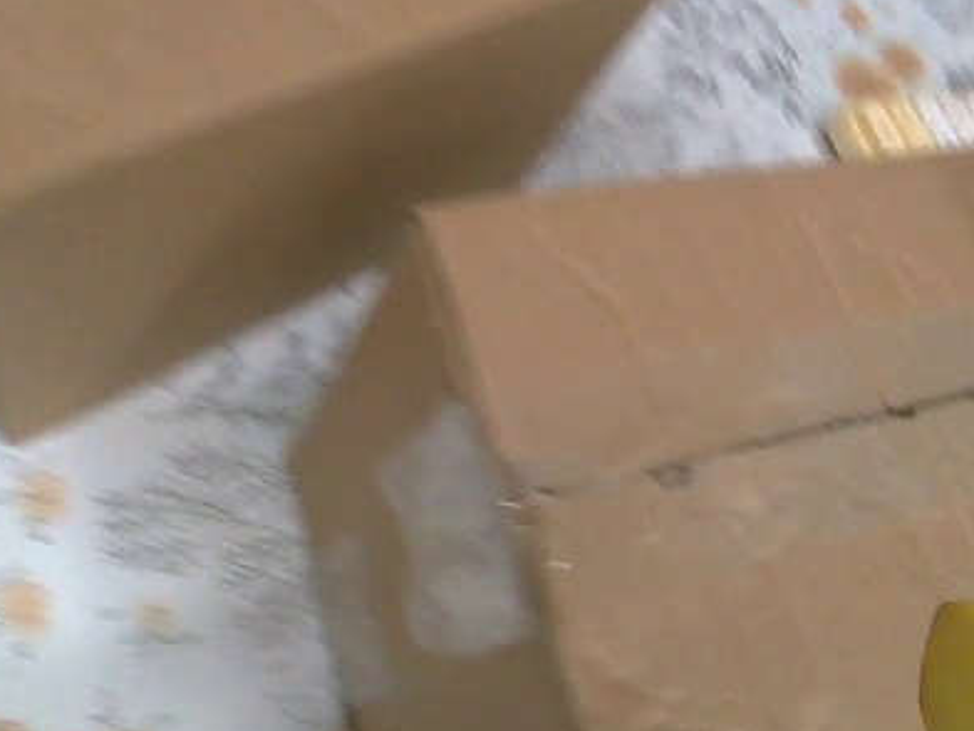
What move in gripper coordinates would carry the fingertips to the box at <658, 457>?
48 mm to the right, 41 mm down, 94 mm forward

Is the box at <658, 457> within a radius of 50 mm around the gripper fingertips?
no

